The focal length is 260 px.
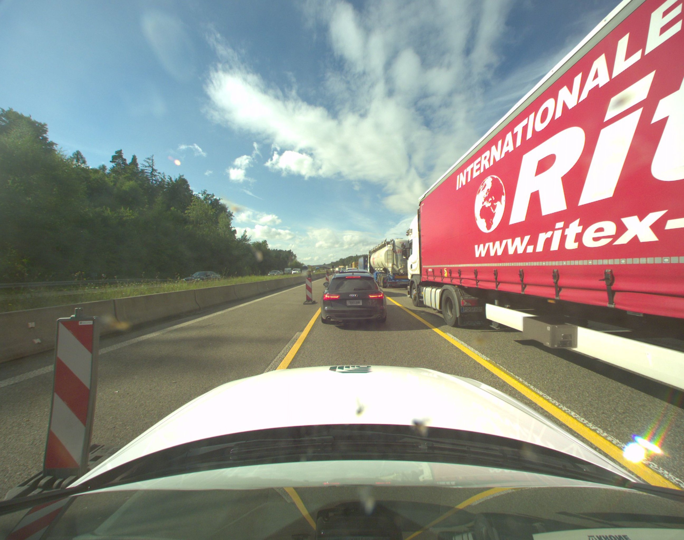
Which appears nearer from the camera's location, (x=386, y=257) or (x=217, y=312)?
(x=217, y=312)

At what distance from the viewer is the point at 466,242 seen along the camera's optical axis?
5609 mm

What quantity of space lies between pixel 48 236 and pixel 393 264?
2930 centimetres

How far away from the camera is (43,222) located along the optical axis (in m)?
21.2

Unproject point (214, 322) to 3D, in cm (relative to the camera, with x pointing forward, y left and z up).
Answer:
(766, 396, -160)

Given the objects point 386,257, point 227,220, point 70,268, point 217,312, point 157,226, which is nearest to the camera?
point 217,312

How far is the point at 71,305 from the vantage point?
18.9 ft

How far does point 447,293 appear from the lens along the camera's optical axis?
6.88m

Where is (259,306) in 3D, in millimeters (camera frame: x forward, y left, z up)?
(11023, 3782, -1617)

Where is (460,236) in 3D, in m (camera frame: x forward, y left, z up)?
(5.86, -2.61, 0.73)

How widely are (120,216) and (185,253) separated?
989 cm

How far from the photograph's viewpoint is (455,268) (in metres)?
6.21

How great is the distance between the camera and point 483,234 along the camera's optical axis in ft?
16.2

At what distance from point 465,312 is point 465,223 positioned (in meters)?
2.07

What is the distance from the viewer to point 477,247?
514cm

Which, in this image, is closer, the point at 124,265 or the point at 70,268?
the point at 70,268

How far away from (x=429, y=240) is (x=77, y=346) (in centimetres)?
926

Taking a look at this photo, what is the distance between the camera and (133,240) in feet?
112

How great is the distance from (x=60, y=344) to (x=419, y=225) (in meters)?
10.0

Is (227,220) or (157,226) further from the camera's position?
(227,220)

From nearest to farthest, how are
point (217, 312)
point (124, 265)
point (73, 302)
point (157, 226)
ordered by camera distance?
point (73, 302) < point (217, 312) < point (124, 265) < point (157, 226)

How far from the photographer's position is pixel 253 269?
76017mm

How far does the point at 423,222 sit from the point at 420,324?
356 centimetres
